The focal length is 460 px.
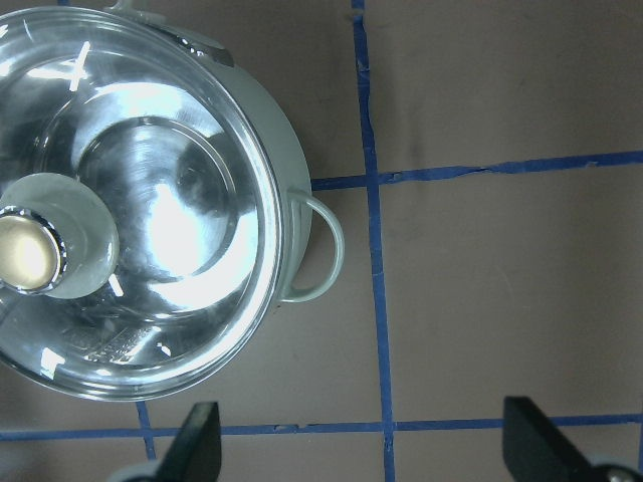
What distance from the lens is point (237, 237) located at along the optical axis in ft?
1.189

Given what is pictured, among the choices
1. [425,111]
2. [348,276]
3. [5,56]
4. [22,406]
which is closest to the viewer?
[5,56]

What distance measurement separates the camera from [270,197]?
0.891 feet

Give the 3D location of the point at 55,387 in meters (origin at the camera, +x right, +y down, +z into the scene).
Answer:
(-0.183, 0.101, 0.311)

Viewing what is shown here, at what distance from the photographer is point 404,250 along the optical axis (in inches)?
15.82

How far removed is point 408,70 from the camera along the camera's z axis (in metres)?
0.367

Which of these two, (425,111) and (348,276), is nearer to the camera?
(425,111)

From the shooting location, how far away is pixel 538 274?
15.57 inches

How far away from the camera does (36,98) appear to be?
12.11 inches

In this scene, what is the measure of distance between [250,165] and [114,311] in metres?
0.171

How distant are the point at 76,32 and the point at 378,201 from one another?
0.243 meters

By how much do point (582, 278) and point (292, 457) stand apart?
0.318 meters

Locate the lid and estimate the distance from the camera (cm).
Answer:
(172,201), 34.9 cm

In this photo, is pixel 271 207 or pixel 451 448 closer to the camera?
pixel 271 207

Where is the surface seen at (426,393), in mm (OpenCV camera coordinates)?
(92, 144, 431)

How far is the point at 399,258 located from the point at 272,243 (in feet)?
0.517

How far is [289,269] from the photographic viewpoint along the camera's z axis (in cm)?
29.3

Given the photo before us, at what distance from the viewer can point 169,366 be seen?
0.999ft
